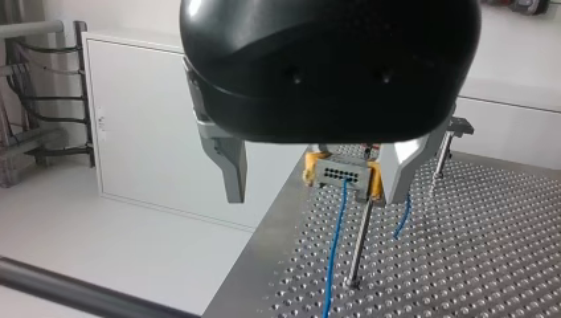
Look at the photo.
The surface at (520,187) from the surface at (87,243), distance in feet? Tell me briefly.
It comes to 4.7 ft.
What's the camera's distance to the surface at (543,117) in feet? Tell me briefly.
The camera is 3.9 ft from the surface at (543,117).
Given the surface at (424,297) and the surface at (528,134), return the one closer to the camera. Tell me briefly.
Pretty sure it's the surface at (424,297).
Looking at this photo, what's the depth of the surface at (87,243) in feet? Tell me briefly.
Roughly 5.0 ft.
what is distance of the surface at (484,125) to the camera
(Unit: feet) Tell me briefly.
It's 4.1 ft away.
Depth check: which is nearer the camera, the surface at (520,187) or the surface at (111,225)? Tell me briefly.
It's the surface at (520,187).
